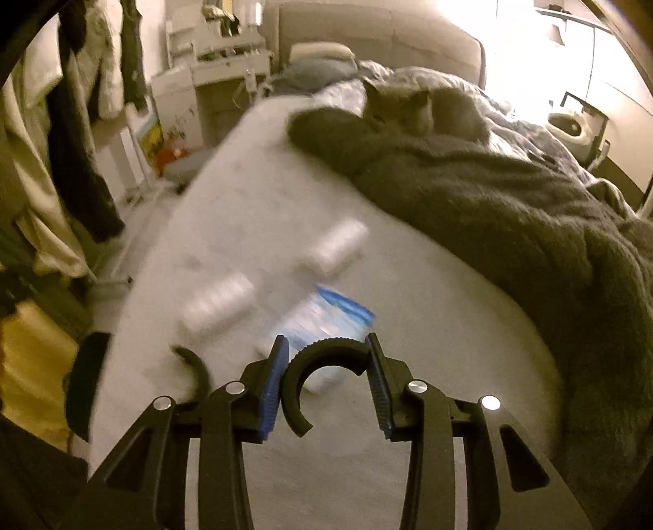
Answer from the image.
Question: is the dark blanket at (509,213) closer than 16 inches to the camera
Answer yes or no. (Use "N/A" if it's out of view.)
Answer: yes

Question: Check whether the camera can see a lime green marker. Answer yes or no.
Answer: no

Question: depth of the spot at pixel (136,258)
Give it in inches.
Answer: 32.3

